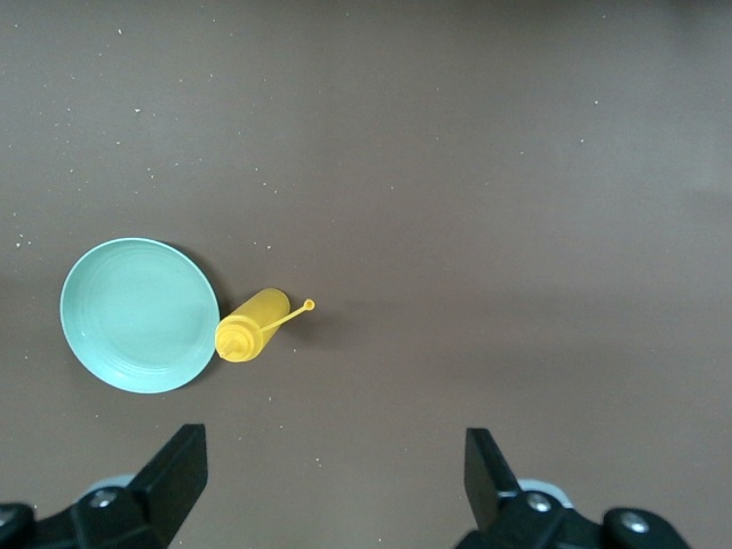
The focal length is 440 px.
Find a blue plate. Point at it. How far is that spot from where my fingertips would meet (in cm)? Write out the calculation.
Where the fingertips would meet: pixel (339, 437), depth: about 16.4 cm
Blue plate: pixel (138, 303), depth: about 55.9 cm
Ahead = object depth - fingertip depth = 55.9 - 16.4 = 39.5 cm
Right of the fingertips: about -28.1 cm
Down from the fingertips: about -2.5 cm
Straight-line distance = sqrt(ahead^2 + right^2 + down^2) = sqrt(39.5^2 + (-28.1)^2 + (-2.5)^2) = 48.5 cm
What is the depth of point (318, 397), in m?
0.583
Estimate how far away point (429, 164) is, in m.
0.530
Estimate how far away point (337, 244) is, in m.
0.548
